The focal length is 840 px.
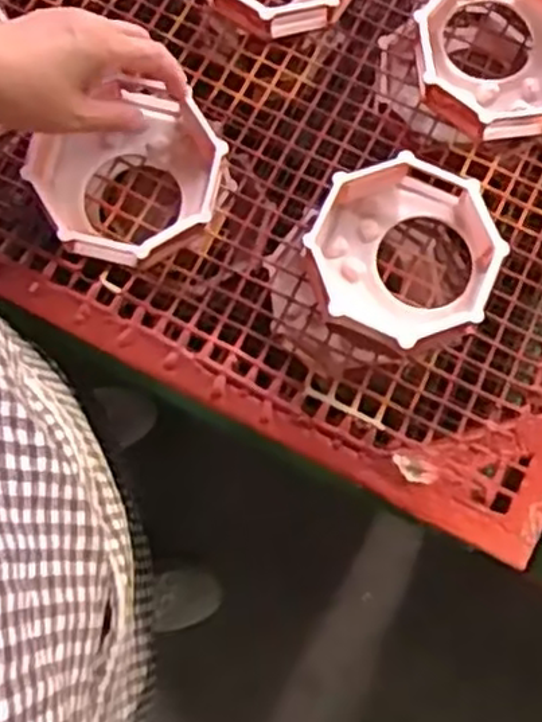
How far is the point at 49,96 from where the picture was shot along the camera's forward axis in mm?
459

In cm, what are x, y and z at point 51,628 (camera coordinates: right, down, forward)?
(-7.8, 9.2, 33.1)

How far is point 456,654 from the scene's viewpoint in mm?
1344

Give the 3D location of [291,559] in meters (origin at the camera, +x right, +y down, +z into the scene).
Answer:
(0.034, 0.282, 1.326)

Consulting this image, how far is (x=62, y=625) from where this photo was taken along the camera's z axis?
1.121 feet

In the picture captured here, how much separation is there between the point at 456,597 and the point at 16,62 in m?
1.121

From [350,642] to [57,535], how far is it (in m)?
1.048

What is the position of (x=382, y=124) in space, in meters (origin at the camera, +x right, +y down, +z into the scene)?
(0.080, -0.170, 0.576)

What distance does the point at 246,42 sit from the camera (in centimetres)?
57.9

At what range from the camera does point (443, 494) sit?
0.529 meters

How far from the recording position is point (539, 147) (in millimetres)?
555

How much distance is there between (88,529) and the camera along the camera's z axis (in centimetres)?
36.8

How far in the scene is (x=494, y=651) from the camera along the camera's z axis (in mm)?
1340

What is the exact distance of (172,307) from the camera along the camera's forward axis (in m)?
0.550
